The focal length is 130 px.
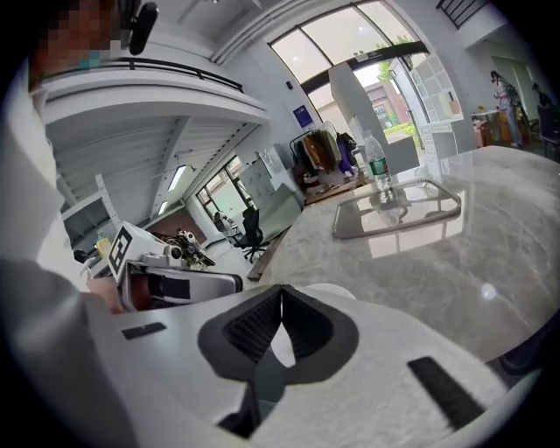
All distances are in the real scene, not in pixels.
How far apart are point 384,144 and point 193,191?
244.33 inches

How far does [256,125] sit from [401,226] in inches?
148.10

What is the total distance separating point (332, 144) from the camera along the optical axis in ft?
7.679

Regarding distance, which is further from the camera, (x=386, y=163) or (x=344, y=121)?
(x=344, y=121)

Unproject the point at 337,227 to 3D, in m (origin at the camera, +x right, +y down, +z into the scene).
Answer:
(0.176, 0.024, 0.397)

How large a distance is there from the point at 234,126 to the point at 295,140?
1.602 meters

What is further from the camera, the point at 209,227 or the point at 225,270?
the point at 209,227

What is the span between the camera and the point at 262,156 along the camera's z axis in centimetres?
293.7

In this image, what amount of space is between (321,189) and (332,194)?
0.508 meters

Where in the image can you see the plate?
(329,290)

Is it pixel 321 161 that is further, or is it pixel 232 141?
pixel 232 141

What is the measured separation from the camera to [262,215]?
3496 millimetres

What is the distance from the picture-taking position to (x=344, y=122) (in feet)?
8.326

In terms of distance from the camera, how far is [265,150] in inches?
112.37

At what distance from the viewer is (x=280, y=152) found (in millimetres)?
2896

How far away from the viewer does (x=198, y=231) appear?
5523mm

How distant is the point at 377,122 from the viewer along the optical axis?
45.27 inches

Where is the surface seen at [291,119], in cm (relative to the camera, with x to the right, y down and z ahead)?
(23.7, -233.3, 264.2)
